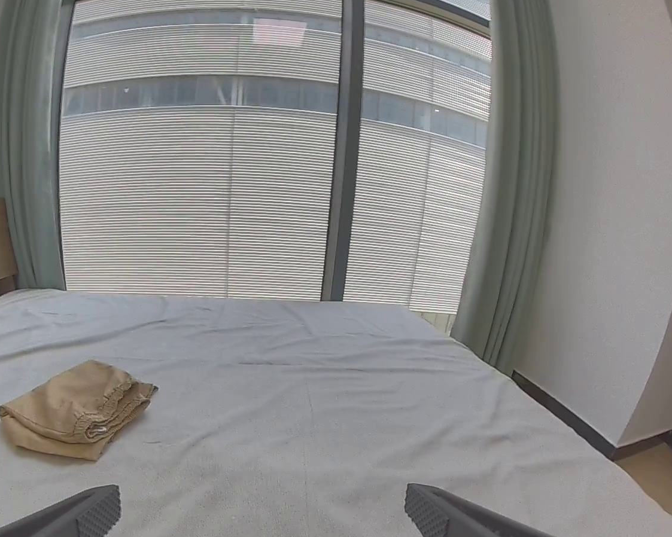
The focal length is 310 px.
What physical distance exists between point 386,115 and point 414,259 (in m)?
0.70

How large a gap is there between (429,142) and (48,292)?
6.462 feet

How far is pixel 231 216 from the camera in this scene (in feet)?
4.65

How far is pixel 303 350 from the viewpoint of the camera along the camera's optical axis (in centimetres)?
84.8

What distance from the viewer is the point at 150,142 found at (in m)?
1.28

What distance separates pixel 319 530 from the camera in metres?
0.29

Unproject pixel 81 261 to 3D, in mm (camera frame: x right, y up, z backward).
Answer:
(-1233, 90, -1216)

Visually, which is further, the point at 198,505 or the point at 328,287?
the point at 328,287

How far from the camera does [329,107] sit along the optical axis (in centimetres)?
149.3

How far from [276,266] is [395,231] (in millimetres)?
600

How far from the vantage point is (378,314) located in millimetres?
1340

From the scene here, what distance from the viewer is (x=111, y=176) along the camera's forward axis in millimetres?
1236

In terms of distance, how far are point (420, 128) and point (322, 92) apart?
500 millimetres

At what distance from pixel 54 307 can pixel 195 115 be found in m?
1.07

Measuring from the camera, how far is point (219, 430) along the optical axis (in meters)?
0.45

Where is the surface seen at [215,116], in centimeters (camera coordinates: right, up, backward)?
(-52.6, 73.9, -135.2)

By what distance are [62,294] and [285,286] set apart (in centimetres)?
107.7

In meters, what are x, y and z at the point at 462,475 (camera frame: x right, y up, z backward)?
(0.224, -0.318, -0.429)

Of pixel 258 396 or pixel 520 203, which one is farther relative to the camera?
pixel 520 203

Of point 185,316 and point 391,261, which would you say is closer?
point 185,316

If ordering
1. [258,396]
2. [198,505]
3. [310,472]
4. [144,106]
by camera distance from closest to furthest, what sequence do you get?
1. [198,505]
2. [310,472]
3. [258,396]
4. [144,106]

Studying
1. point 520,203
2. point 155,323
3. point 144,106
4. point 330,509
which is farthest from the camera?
point 520,203

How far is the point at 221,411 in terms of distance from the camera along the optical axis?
1.663 ft
